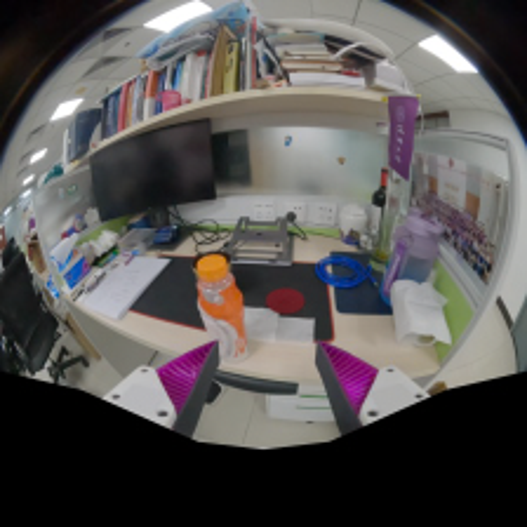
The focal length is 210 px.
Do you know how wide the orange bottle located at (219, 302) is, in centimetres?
6.5 cm

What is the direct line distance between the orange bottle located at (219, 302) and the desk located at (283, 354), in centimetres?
17.8 cm

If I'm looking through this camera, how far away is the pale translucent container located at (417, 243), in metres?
0.303 m

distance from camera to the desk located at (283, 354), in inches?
14.2 in

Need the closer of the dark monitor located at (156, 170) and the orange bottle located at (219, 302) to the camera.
the orange bottle

